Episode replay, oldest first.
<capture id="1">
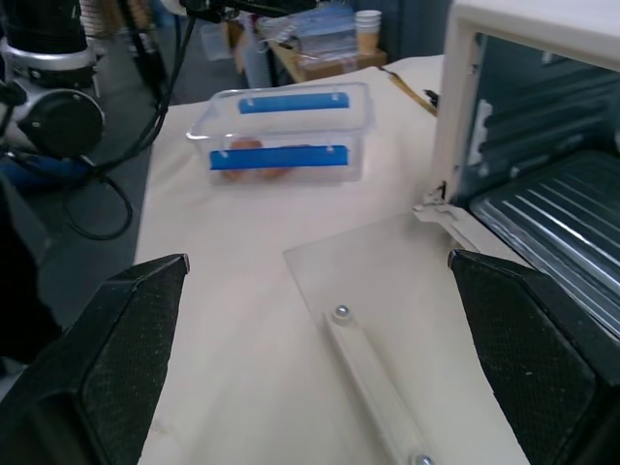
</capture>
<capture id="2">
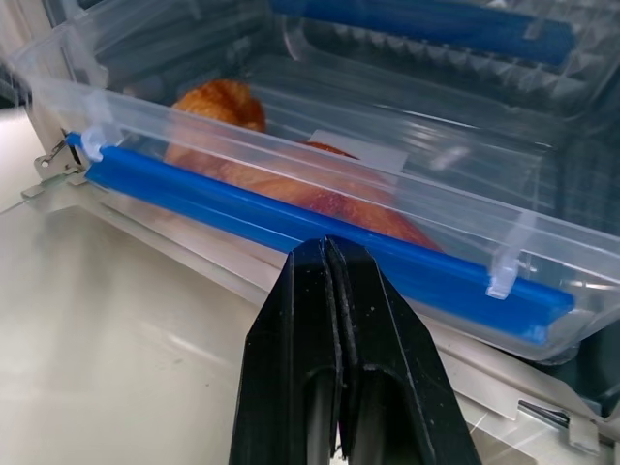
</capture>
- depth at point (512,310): 9.7 cm
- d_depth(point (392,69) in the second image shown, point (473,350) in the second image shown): 14.7 cm
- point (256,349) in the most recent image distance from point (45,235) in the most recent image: 21.4 cm
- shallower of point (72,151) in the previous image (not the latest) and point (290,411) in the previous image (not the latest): point (290,411) in the previous image (not the latest)
